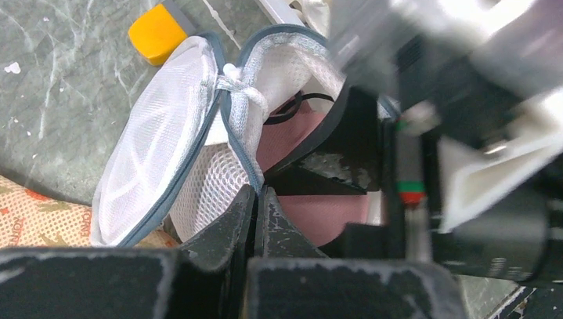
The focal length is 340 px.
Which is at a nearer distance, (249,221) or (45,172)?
(249,221)

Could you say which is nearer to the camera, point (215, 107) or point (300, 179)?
point (215, 107)

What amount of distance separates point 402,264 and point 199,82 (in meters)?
0.152

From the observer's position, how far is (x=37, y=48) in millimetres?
297

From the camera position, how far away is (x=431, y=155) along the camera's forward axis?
11.2 centimetres

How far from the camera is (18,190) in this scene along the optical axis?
0.831 ft

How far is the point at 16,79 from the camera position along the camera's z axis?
29.1 cm

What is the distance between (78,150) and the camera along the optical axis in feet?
0.950

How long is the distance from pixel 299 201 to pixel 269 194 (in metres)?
0.097

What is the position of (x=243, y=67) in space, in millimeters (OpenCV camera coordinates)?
(-21, -50, 183)

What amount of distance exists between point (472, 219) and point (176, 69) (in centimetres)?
16.8

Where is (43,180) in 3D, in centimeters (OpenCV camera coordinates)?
(-20.3, 1.8, 28.2)

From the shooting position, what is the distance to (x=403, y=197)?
0.349 feet

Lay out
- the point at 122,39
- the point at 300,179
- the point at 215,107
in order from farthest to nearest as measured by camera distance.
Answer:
the point at 122,39, the point at 300,179, the point at 215,107

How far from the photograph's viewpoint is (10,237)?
0.243 metres

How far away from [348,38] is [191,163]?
0.355ft

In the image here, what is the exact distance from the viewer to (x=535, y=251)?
0.116 meters

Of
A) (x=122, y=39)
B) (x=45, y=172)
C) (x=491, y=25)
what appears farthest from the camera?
(x=122, y=39)

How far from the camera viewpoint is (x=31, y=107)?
28.9 cm

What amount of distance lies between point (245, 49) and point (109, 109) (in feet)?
0.567

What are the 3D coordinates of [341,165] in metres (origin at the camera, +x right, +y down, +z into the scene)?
(0.031, 0.003, 0.176)

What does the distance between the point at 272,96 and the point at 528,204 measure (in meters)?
0.144

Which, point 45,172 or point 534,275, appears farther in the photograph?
point 45,172
